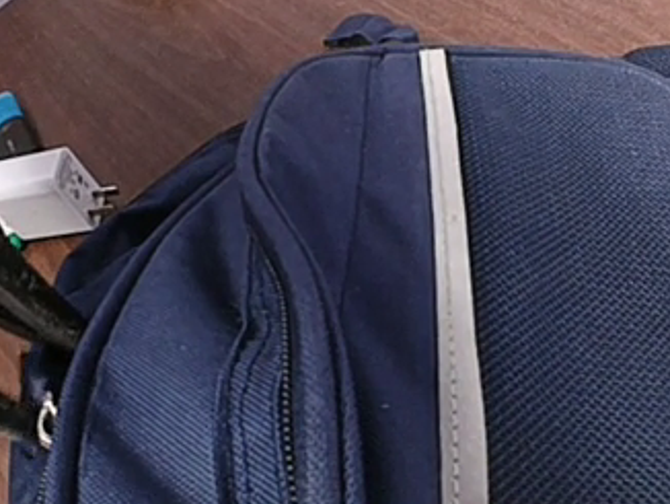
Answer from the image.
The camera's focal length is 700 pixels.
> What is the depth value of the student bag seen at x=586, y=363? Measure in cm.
roughly 15.1 cm
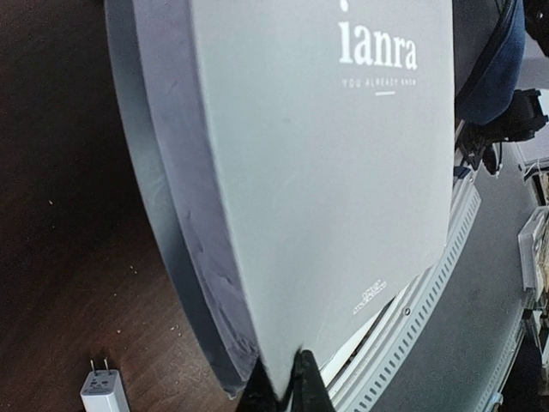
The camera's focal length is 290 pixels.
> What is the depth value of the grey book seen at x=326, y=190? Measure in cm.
roughly 8.5 cm
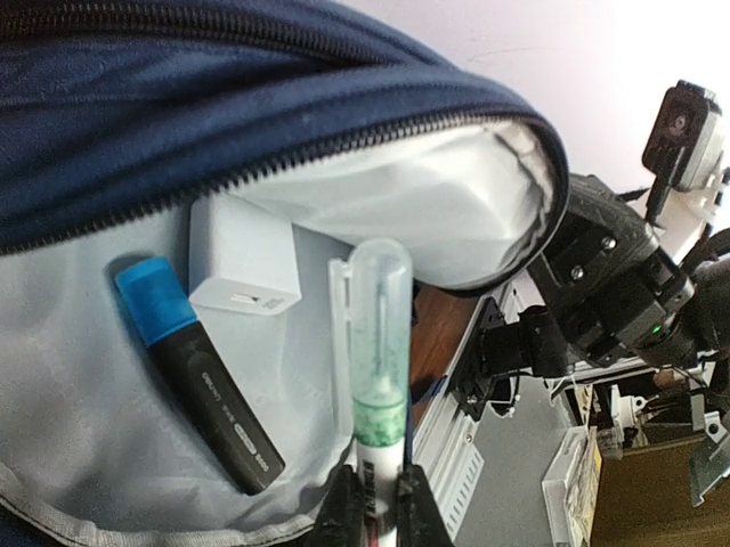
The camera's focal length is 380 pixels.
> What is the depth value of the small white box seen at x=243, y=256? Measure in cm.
roughly 16.0 cm
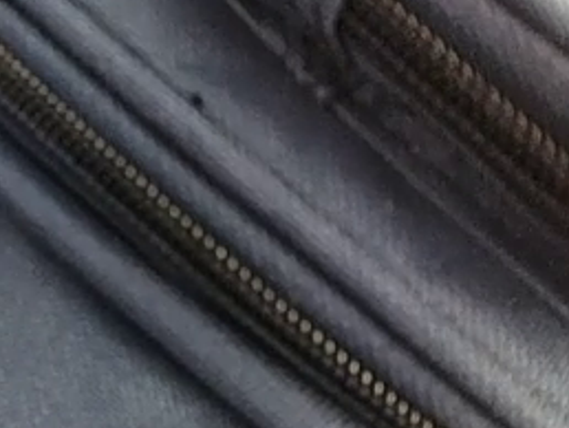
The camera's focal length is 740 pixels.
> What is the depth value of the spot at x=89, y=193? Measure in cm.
roughly 8.2 cm
